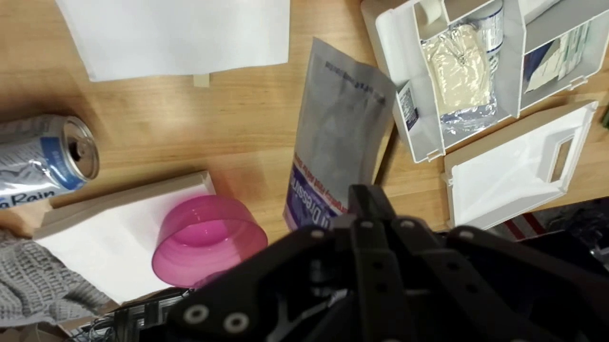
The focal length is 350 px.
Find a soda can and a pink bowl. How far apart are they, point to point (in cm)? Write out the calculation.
Soda can: pixel (31, 156), depth ~ 25.6 cm
Pink bowl: pixel (205, 207), depth ~ 34.7 cm
Offset across the image ~ 11.2 cm
Depth offset = 34.7 - 25.6 = 9.1 cm
Distance = sqrt(offset across the image**2 + depth offset**2) = sqrt(11.2**2 + 9.1**2) = 14.4 cm
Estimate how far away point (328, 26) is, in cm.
31.0
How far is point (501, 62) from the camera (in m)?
0.358
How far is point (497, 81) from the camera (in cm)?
37.9
